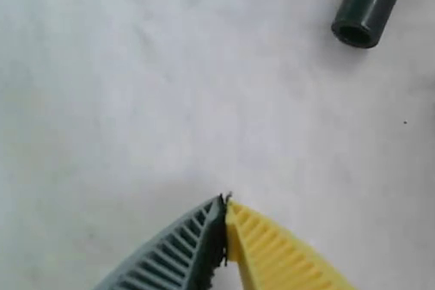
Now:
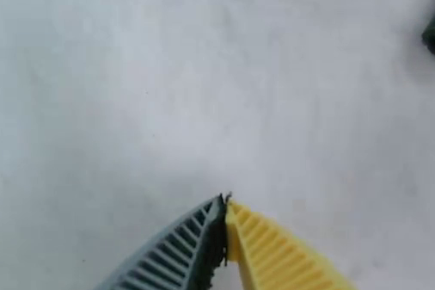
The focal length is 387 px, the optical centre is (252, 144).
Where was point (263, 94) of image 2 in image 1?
[190, 107]
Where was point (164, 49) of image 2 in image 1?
[87, 78]
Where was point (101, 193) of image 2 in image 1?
[41, 232]
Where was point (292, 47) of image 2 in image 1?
[213, 58]
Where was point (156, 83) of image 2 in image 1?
[83, 113]
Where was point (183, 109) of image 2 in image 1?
[114, 135]
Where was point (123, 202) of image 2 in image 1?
[65, 238]
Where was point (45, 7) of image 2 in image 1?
out of view
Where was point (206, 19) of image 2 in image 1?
[125, 42]
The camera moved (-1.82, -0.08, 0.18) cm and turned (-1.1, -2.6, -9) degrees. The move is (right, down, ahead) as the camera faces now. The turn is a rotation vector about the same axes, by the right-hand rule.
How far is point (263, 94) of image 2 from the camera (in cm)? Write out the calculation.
Same point in image 1: (190, 107)
Lens distortion: small
With the camera's turn undone = (190, 107) rotated by (1.1, 2.6, 9) degrees = (215, 92)
Parallax in x = 215 - 263 = -48 px
Pixels from centre = 215 - 252 = -37 px
Depth = (focal length * move right - pixels from centre * move ahead) / parallax = (387 * (-1.82) - (-37) * 0.18) / (-48) = (-704.34 - (-6.66)) / (-48) = -697.68 / (-48) = 14.5 cm
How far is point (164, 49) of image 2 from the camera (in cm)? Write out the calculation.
Same point in image 1: (87, 78)
Lens distortion: small
With the camera's turn undone = (87, 78) rotated by (1.1, 2.6, 9) degrees = (119, 48)
Parallax in x = 119 - 164 = -45 px
Pixels from centre = 119 - 252 = -133 px
Depth = (focal length * move right - pixels from centre * move ahead) / parallax = (387 * (-1.82) - (-133) * 0.18) / (-45) = (-704.34 - (-23.94)) / (-45) = -680.4 / (-45) = 15.1 cm
